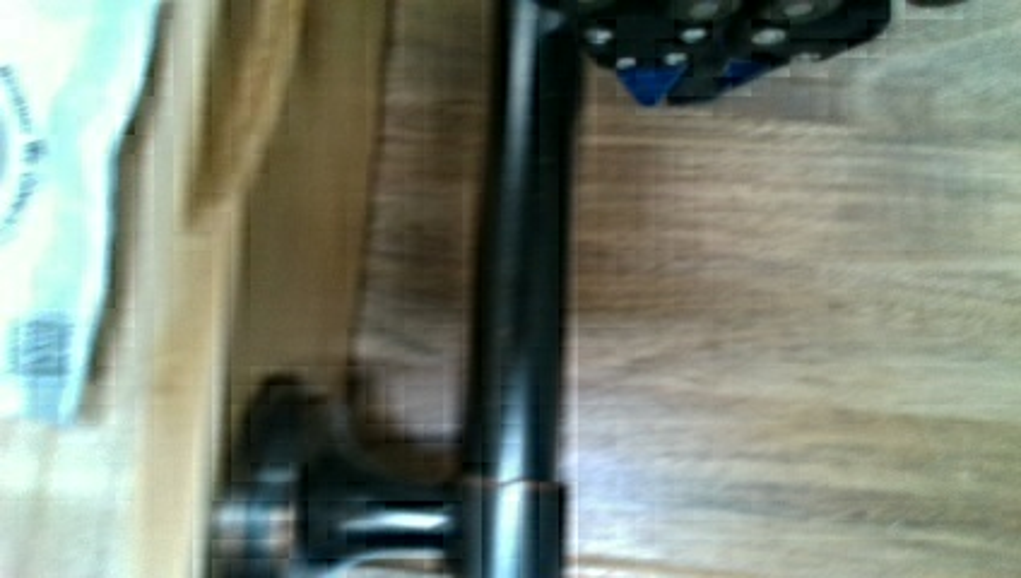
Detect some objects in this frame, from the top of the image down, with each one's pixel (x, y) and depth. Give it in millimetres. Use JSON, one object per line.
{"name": "white plastic bag", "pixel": [71, 71], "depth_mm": 193}
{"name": "wooden drawer", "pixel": [795, 321], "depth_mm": 219}
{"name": "black metal handle", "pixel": [309, 499], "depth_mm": 134}

